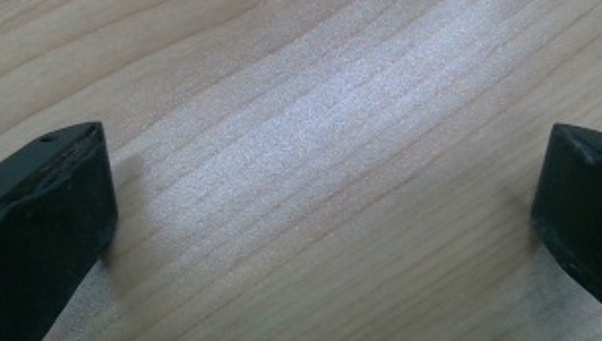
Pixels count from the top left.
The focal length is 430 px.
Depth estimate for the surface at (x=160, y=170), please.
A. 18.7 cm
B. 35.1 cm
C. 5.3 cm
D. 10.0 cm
D. 10.0 cm

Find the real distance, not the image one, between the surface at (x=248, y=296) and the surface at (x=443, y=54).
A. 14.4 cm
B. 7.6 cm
B. 7.6 cm

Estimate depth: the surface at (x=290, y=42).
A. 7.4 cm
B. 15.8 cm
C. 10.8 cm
C. 10.8 cm

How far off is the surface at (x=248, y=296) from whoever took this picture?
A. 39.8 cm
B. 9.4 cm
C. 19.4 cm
B. 9.4 cm

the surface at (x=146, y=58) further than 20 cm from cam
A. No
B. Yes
A. No

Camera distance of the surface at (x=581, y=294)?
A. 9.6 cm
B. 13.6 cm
A. 9.6 cm

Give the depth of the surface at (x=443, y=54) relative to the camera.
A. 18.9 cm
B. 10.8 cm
B. 10.8 cm

